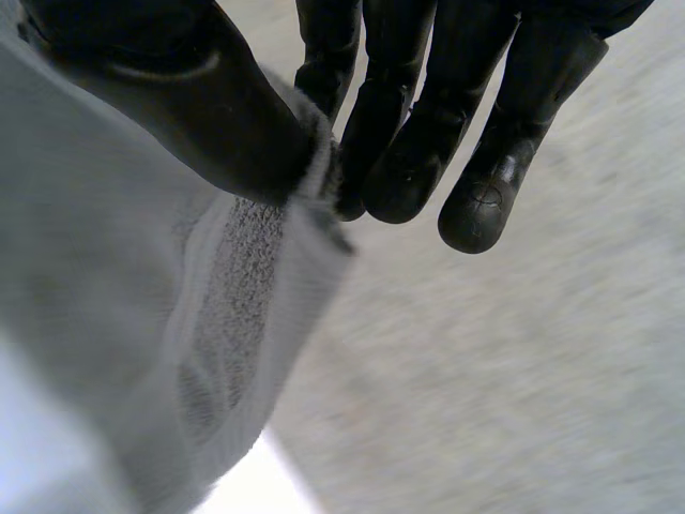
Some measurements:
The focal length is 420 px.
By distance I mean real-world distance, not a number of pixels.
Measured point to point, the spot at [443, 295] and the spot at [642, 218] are 10.3 in apart.
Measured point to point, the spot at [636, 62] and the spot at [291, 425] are 26.5 in apart.
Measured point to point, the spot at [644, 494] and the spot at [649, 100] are 19.1 in apart.
